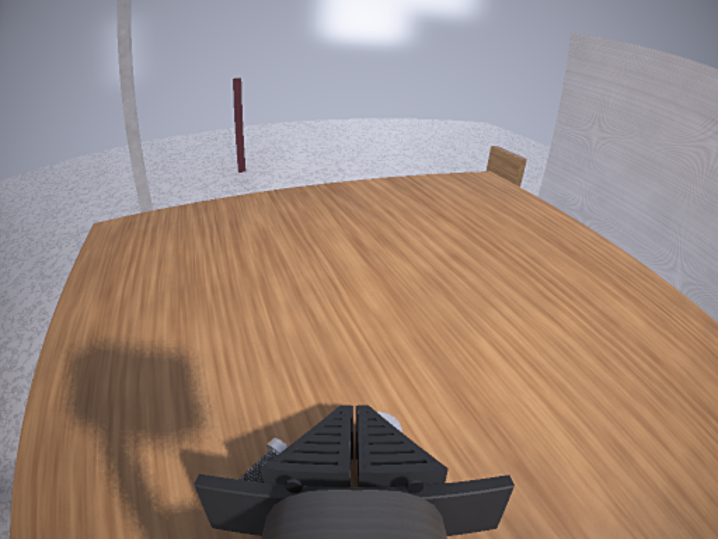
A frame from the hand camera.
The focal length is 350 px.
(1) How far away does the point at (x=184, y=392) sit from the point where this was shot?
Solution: ~15.8 centimetres
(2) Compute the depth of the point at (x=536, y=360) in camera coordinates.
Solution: ~18.9 centimetres
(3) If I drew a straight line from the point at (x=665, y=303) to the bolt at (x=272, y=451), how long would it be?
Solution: ~34.5 centimetres
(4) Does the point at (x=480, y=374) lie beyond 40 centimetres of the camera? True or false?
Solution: false
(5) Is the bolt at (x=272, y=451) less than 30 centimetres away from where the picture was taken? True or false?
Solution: true
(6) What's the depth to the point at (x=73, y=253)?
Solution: ~149.5 centimetres
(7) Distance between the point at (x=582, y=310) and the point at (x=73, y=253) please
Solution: ~216.5 centimetres
